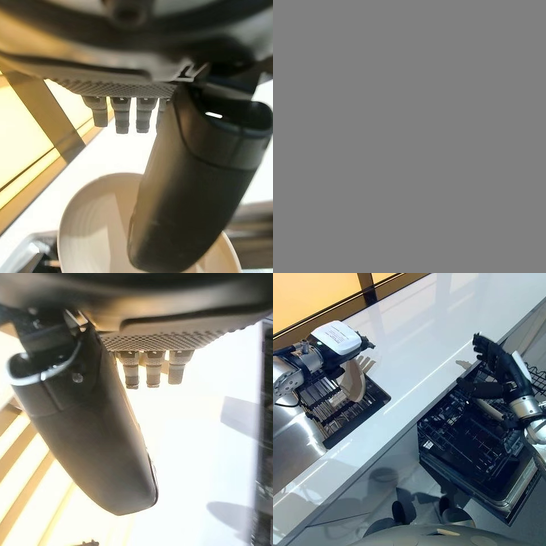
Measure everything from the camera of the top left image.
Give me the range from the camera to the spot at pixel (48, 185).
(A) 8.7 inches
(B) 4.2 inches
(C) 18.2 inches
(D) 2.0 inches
C
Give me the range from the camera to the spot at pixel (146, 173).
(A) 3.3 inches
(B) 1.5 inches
A
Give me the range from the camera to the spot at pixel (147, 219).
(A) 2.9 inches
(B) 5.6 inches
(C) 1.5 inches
A
